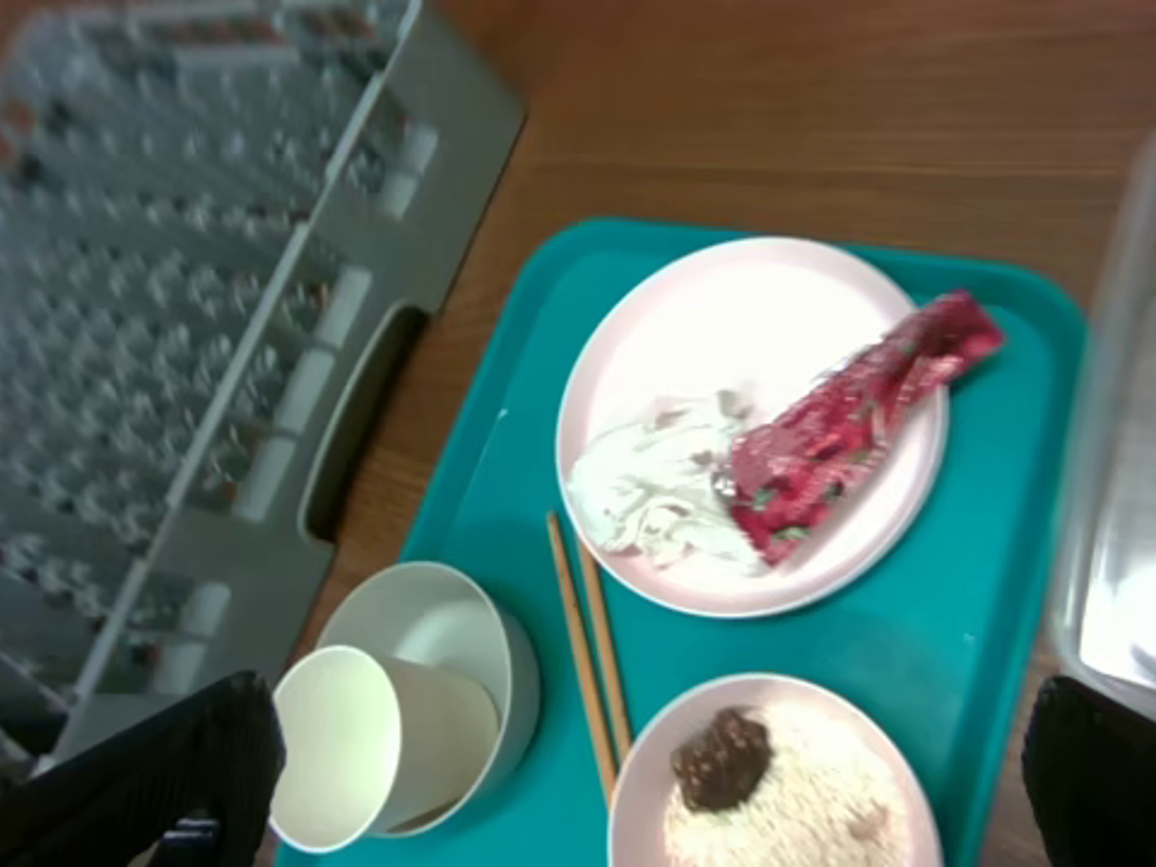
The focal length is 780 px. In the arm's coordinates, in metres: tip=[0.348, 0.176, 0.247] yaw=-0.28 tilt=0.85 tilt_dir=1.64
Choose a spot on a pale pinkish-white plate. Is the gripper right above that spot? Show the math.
Pale pinkish-white plate: at (759, 311)
Going straight down, the gripper lands at: (864, 722)
Error right in the picture ~ -0.041 m
Error up in the picture ~ 0.195 m
Picture right, in the arm's axes = (cos(yaw), sin(yaw)) = (cos(-0.28), sin(-0.28)) = (0.961, -0.276)
Picture up, in the arm's axes = (-sin(yaw), cos(yaw)) = (0.276, 0.961)
Move = error right * picture right + error up * picture up = -0.041 * (0.961, -0.276) + 0.195 * (0.276, 0.961) = (0.014, 0.199) m
Target = tip + move = (0.348, 0.176) + (0.014, 0.199) = (0.362, 0.375) m
Distance to move = sqrt(0.014**2 + 0.199**2) = 0.199 m
Lined up (within 0.02 m)? 0.199 >= 0.02, so no
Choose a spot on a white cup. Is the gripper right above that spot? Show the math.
White cup: at (391, 721)
Going straight down, the gripper lands at: (864, 722)
Error right in the picture ~ -0.175 m
Error up in the picture ~ -0.002 m
Picture right, in the arm's axes = (cos(yaw), sin(yaw)) = (cos(-0.28), sin(-0.28)) = (0.961, -0.276)
Picture up, in the arm's axes = (-sin(yaw), cos(yaw)) = (0.276, 0.961)
Move = error right * picture right + error up * picture up = -0.175 * (0.961, -0.276) + (-0.002) * (0.276, 0.961) = (-0.169, 0.046) m
Target = tip + move = (0.348, 0.176) + (-0.169, 0.046) = (0.179, 0.222) m
Distance to move = sqrt((-0.169)**2 + 0.046**2) = 0.175 m
Lined up (within 0.02 m)? 0.175 >= 0.02, so no
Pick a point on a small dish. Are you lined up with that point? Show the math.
Small dish: at (417, 615)
Going straight down, the gripper lands at: (864, 722)
Error right in the picture ~ -0.228 m
Error up in the picture ~ 0.050 m
Picture right, in the arm's axes = (cos(yaw), sin(yaw)) = (cos(-0.28), sin(-0.28)) = (0.961, -0.276)
Picture up, in the arm's axes = (-sin(yaw), cos(yaw)) = (0.276, 0.961)
Move = error right * picture right + error up * picture up = -0.228 * (0.961, -0.276) + 0.050 * (0.276, 0.961) = (-0.205, 0.111) m
Target = tip + move = (0.348, 0.176) + (-0.205, 0.111) = (0.143, 0.287) m
Distance to move = sqrt((-0.205)**2 + 0.111**2) = 0.233 m
Lined up (within 0.02 m)? 0.233 >= 0.02, so no
